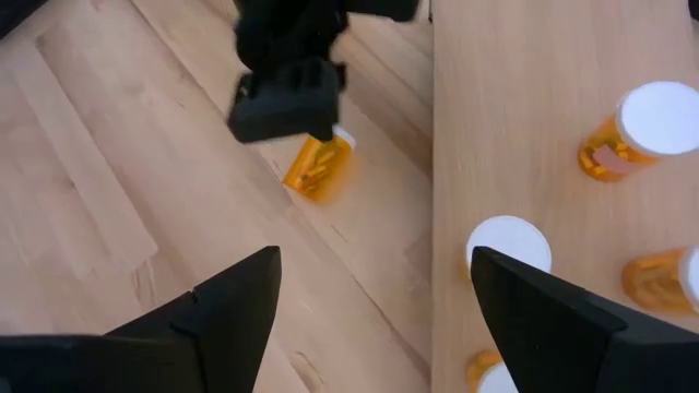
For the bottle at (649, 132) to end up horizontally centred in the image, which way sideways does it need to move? left
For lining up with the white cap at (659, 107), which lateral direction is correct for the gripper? right
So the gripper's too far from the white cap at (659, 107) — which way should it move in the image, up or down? up
